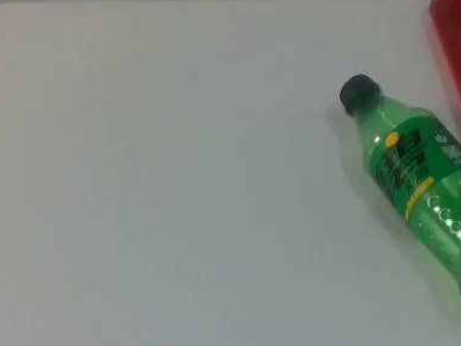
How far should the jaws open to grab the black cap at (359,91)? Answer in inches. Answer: My estimate is 1.1 inches.
